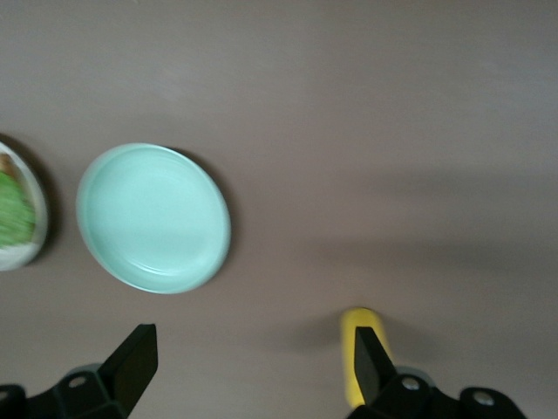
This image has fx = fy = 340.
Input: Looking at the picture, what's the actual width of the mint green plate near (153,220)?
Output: 20.5 cm
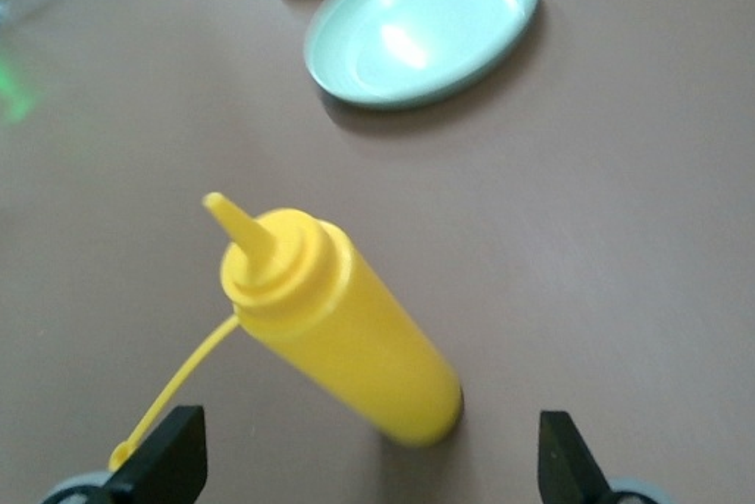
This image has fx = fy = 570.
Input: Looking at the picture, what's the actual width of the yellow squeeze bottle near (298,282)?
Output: 4.3 cm
